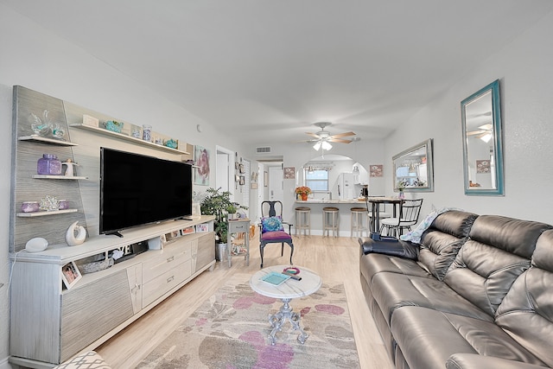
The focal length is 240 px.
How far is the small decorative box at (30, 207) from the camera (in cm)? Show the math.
Edges: (20, 207), (39, 207)
Actual span parallel to the image plane ≈ 13.5 cm
Span in the image = 39 - 20 = 19 px
Depth = focal length × actual span / span in the image = 240 × 13.5 / 19 = 170.5 cm
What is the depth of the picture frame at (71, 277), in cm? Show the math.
Edges: (65, 264), (75, 284)
Actual span parallel to the image plane ≈ 15.9 cm
Span in the image = √((75 - 65)² + (284 - 264)²) = 22 px
Depth = focal length × actual span / span in the image = 240 × 15.9 / 22 = 173.5 cm
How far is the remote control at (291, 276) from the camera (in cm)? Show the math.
Edges: (282, 272), (301, 278)
Actual span parallel to the image plane ≈ 18.1 cm
Span in the image = √((301 - 282)² + (278 - 272)²) = 20 px
Depth = focal length × actual span / span in the image = 240 × 18.1 / 20 = 217.2 cm
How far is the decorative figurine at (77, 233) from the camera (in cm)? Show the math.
Edges: (76, 221), (76, 245)
Actual span parallel to the image plane ≈ 19.4 cm
Span in the image = 245 - 221 = 24 px
Depth = focal length × actual span / span in the image = 240 × 19.4 / 24 = 194.0 cm
